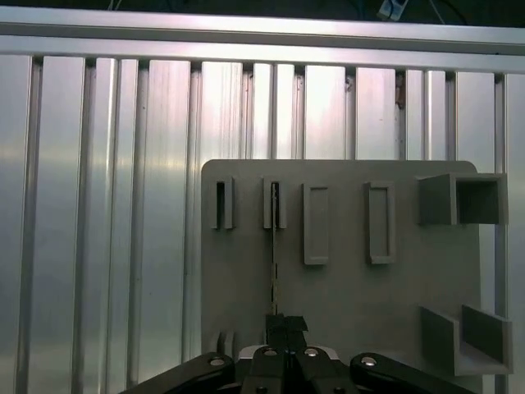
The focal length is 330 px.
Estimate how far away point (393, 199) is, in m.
0.229
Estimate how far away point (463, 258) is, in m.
0.240
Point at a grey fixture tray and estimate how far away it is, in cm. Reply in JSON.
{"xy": [376, 272], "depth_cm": 23.7}
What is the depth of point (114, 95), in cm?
24.6
